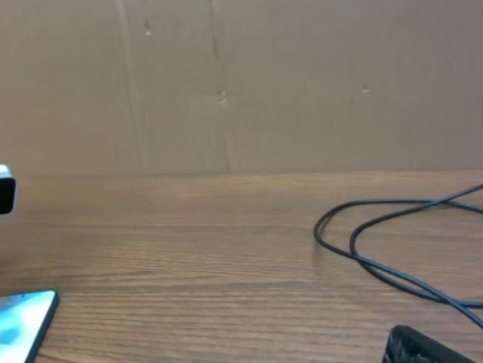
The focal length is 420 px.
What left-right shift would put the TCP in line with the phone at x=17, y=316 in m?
0.16 metres to the left

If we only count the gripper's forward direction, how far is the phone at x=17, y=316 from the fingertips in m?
0.24 metres

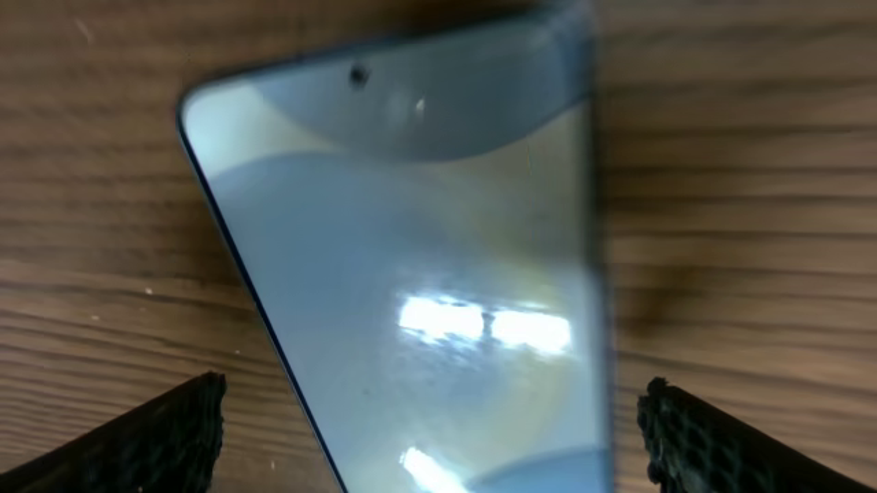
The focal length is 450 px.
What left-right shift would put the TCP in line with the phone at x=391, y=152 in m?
0.01 metres to the left

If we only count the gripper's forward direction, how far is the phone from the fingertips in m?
0.02 metres

